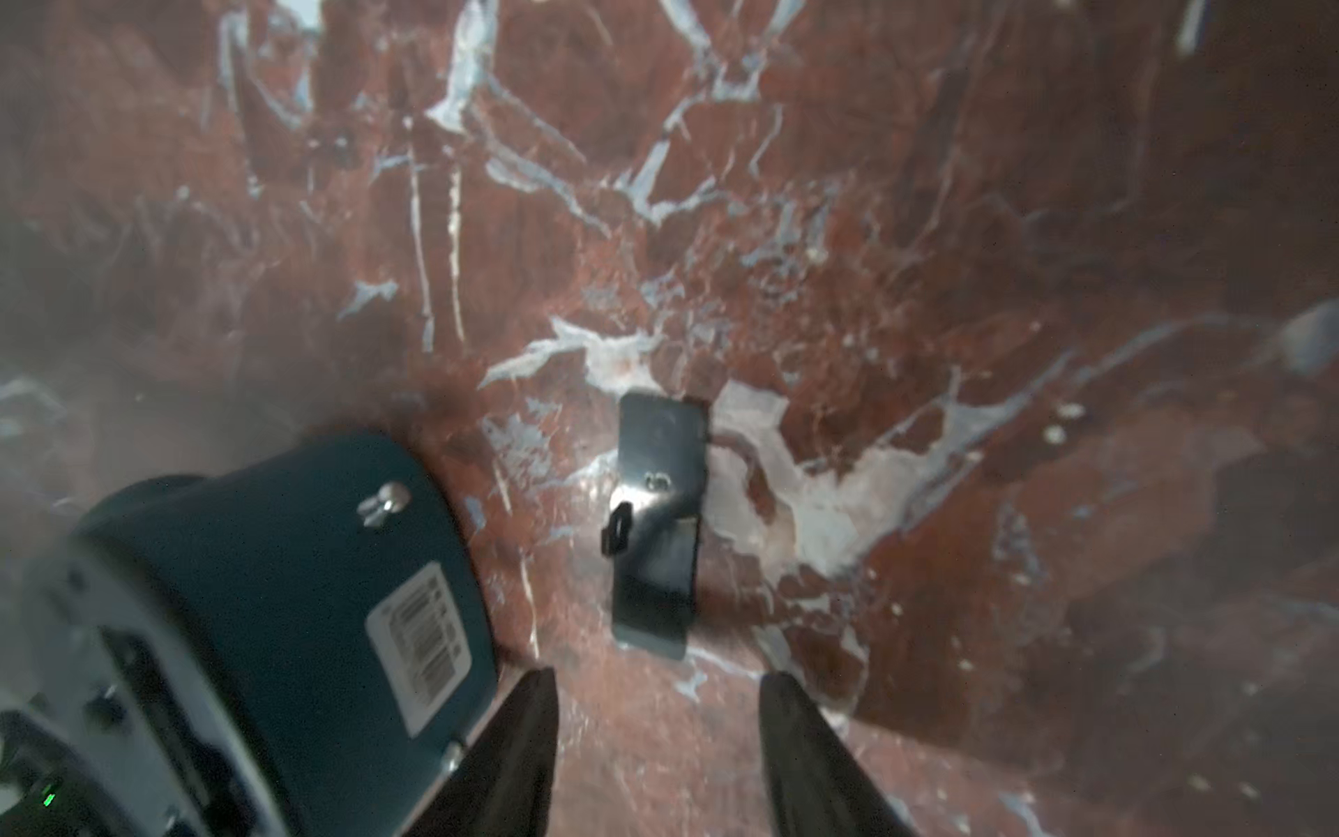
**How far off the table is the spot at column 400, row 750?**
3.1 cm

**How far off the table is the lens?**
8.2 cm

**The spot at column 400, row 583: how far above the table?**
2.0 cm

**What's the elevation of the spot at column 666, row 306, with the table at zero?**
0.0 cm

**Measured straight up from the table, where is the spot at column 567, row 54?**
0.0 cm

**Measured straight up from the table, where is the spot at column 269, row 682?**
4.6 cm

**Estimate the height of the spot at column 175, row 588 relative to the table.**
5.0 cm

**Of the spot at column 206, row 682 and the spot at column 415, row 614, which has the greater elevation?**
The spot at column 206, row 682

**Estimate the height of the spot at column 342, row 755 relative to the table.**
4.1 cm

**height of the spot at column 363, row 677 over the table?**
3.3 cm

